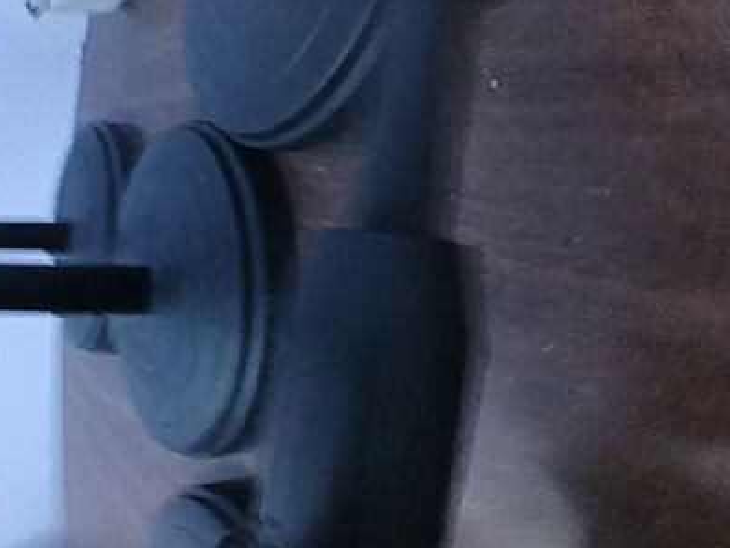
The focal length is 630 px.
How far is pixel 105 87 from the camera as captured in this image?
0.306 meters

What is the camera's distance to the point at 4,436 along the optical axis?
42.1cm

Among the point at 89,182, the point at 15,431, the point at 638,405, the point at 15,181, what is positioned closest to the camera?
the point at 638,405

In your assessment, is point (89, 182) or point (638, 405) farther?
point (89, 182)

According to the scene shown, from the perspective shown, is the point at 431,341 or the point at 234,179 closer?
the point at 431,341

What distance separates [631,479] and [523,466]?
2.3 centimetres

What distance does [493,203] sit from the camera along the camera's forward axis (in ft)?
0.382

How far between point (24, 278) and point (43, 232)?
0.119m

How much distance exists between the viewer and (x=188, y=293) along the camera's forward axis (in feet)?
0.582

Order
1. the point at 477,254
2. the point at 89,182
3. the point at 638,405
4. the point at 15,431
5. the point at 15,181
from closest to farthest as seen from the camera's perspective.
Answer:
the point at 638,405
the point at 477,254
the point at 89,182
the point at 15,181
the point at 15,431

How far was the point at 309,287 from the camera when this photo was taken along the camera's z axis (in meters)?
0.071

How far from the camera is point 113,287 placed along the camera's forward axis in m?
0.183

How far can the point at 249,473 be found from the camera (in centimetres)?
18.6

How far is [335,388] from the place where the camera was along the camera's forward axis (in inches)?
2.64

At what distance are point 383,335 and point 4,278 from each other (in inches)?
5.59

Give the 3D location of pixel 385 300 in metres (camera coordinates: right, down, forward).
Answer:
(0.002, 0.003, 0.067)

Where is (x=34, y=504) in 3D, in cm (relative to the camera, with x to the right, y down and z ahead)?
(-27.2, 19.9, 44.8)

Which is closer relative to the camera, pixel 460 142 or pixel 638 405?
pixel 638 405

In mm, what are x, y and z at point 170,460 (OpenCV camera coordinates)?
(-77, 76, 234)

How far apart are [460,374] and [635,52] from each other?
0.063 metres

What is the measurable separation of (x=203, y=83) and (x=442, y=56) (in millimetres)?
116

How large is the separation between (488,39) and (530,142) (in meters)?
0.024

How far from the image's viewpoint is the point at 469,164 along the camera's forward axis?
0.121 meters
